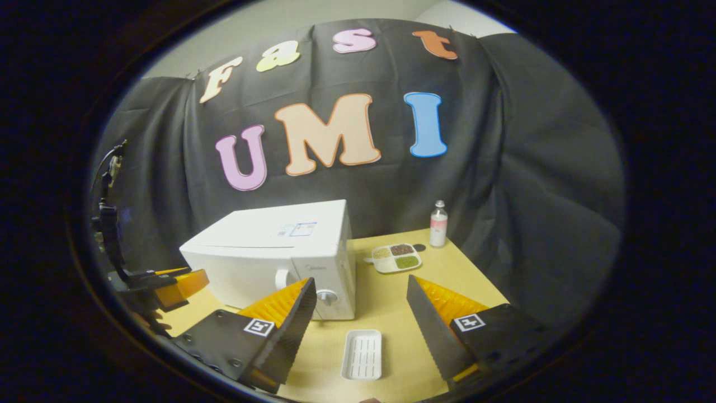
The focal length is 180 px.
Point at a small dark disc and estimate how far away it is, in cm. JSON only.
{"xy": [419, 247], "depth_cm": 62.7}
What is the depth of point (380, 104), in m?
0.545
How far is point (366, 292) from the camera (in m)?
0.453
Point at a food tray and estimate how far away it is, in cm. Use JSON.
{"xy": [394, 257], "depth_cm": 58.1}
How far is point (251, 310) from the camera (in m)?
0.075
